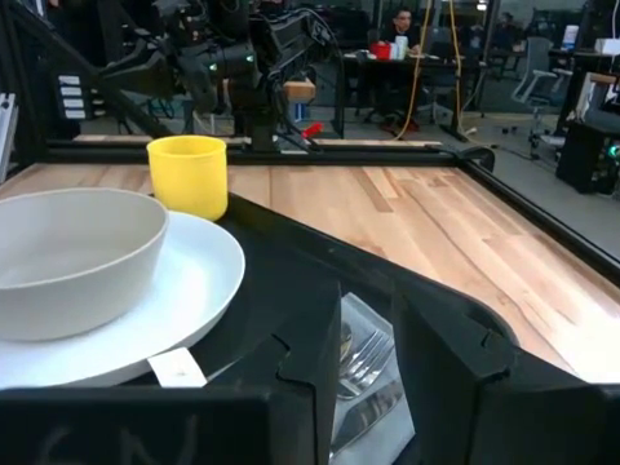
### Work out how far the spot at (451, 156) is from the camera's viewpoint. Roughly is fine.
The camera is separated from the spot at (451, 156) by 772 millimetres.

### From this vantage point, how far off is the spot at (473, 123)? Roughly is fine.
The distance from the camera to the spot at (473, 123) comes out to 4417 millimetres.

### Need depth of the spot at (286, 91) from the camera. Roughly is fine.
The distance from the camera to the spot at (286, 91) is 703 millimetres.

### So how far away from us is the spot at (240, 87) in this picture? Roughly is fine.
The depth of the spot at (240, 87) is 626 millimetres.

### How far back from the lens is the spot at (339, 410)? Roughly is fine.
The picture puts the spot at (339, 410) at a depth of 261 millimetres.

